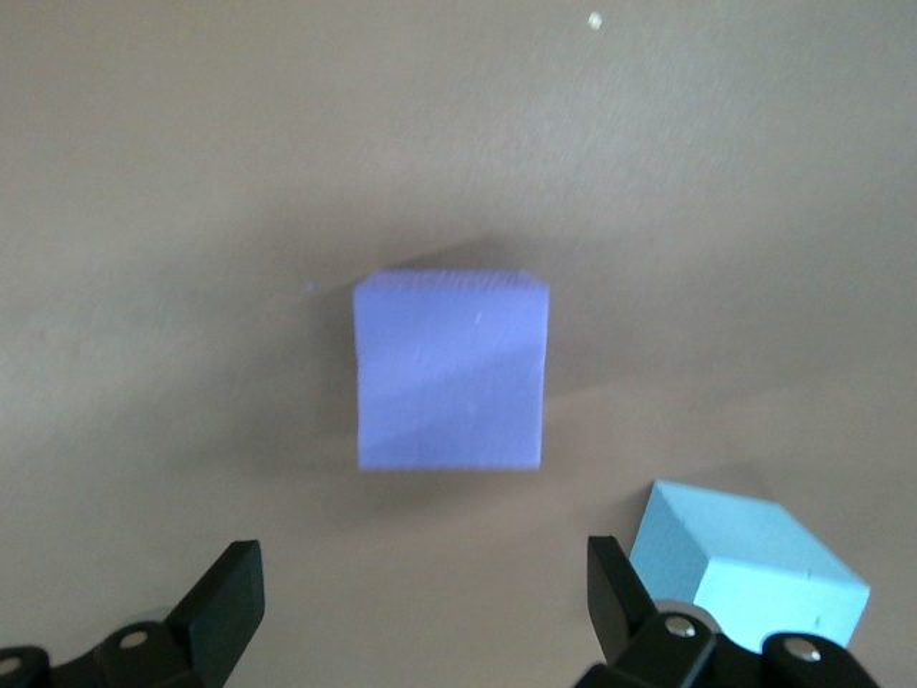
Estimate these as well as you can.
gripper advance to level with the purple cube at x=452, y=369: 2.0 cm.
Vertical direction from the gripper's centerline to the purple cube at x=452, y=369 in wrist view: Up.
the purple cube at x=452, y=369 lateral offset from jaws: Right: 0.8 cm.
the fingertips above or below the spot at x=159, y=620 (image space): Above.
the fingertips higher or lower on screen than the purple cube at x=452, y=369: Lower.
